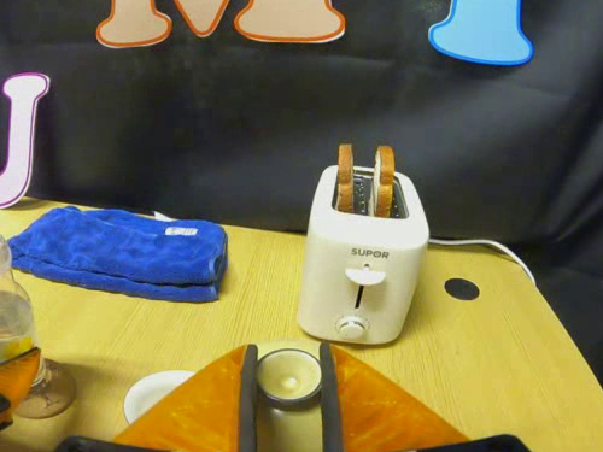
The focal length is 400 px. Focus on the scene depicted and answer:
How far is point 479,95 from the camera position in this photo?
503 mm

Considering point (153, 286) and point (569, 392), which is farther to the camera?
point (153, 286)

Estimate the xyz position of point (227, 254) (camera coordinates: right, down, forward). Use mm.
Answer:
(-117, 53, 604)

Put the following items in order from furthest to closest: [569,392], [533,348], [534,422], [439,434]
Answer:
1. [533,348]
2. [569,392]
3. [534,422]
4. [439,434]

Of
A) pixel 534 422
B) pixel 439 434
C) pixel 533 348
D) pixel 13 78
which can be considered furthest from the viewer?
pixel 13 78

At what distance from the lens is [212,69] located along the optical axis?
542mm

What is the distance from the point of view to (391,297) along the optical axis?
0.387 meters

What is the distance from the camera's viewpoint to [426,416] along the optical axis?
9.7cm

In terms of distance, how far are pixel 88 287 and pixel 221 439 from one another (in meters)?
0.476

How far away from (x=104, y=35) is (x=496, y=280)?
0.780 meters

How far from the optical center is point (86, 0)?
0.463 metres

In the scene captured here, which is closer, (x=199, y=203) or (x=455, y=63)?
(x=455, y=63)

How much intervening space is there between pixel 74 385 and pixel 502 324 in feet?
1.723

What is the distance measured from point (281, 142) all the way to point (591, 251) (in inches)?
24.56

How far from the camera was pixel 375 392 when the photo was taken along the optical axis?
0.113 m

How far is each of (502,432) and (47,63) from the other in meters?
0.911

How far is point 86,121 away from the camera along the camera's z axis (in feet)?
1.995

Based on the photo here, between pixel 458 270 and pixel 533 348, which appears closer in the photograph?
pixel 533 348

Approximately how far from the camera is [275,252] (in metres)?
0.626

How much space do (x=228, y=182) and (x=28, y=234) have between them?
35.5 cm

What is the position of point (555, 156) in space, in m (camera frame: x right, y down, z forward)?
(0.404, -0.114, 0.510)

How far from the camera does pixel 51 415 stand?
27.4cm

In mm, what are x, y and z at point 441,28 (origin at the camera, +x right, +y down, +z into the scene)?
(205, -315, 461)
